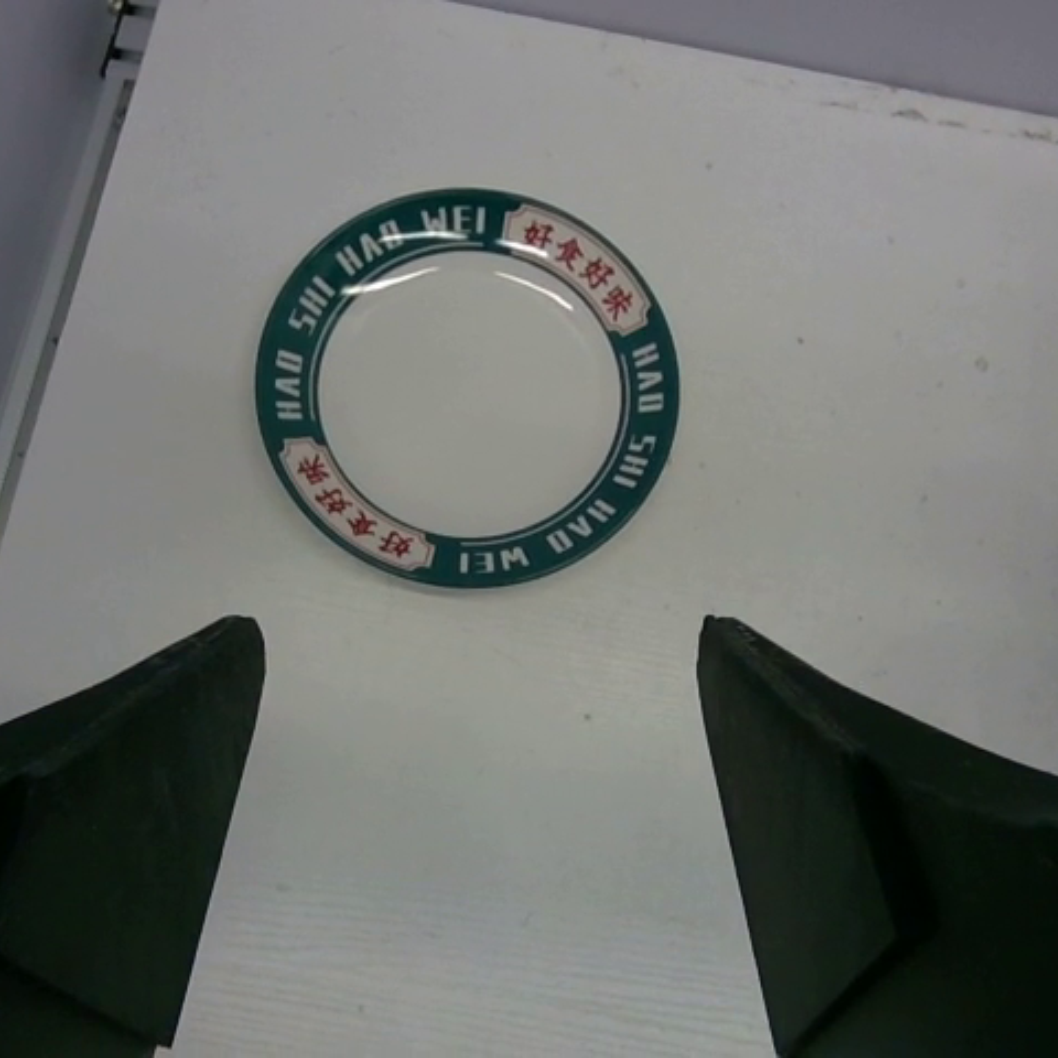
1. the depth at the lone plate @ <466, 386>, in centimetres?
41.5 centimetres
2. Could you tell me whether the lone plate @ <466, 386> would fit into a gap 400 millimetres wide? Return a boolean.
True
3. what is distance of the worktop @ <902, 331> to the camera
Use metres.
0.445 metres
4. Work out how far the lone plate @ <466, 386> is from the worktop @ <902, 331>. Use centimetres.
23.0 centimetres
